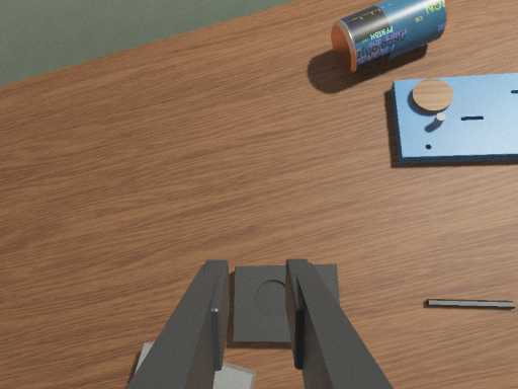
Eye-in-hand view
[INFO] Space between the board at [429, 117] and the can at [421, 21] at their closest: 0.029 metres
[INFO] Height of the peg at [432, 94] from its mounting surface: 0.008 metres
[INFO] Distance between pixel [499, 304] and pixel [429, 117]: 0.208 metres
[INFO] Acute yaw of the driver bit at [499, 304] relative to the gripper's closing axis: 3 deg
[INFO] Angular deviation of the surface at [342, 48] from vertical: 0 deg
